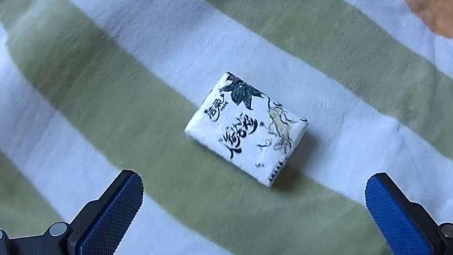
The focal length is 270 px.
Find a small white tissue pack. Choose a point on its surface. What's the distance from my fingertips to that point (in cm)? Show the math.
Where the fingertips would meet: at (254, 168), depth ≈ 13.1 cm
Small white tissue pack: at (247, 128), depth ≈ 15.7 cm
Forward = object depth − fingertip depth = 15.7 − 13.1 = 2.6 cm
Right of the fingertips ≈ -0.5 cm
Down from the fingertips ≈ -1.7 cm
Distance = √(forward² + right² + down²) = √(2.6² + (-0.5)² + (-1.7)²) = 3.1 cm
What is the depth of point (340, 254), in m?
0.15
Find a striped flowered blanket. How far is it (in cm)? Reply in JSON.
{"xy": [83, 76], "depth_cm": 16.8}
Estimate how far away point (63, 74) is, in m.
0.16
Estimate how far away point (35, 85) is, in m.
0.15
